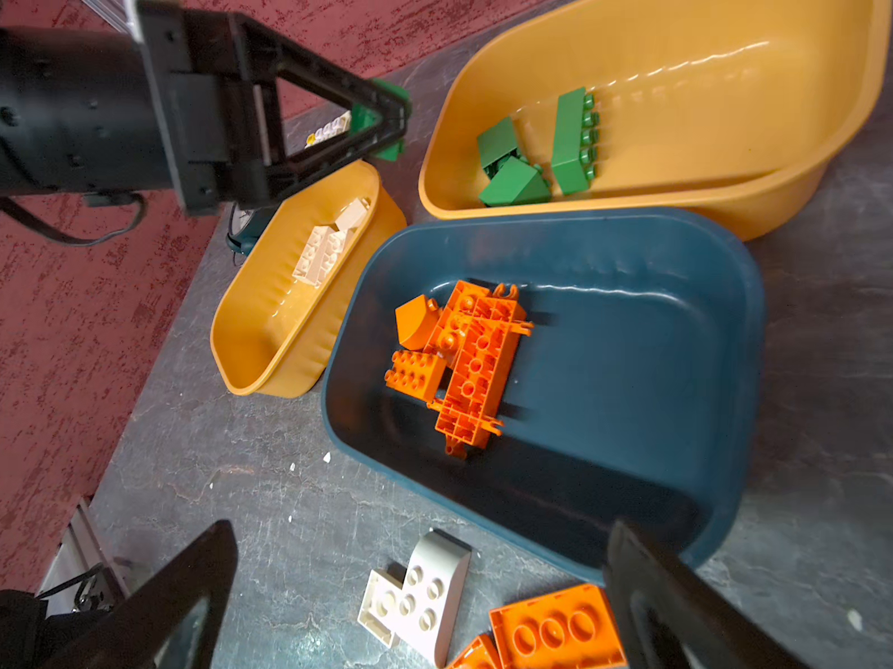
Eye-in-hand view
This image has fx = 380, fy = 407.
distance camera the green brick near (577, 118)
Measure in centimeters. Number only.
Answer:
27.3
How big is the sideways gap from the hand to the green brick near (577, 118), and which way? Measure in centimeters.
Answer:
11.5 to the right
how much the gripper must go left-right, up-down and front-back for touching the yellow tray near (735, 88)? Measure in centimeters.
Answer:
20.7 to the right, then 11.0 up, then 22.5 forward
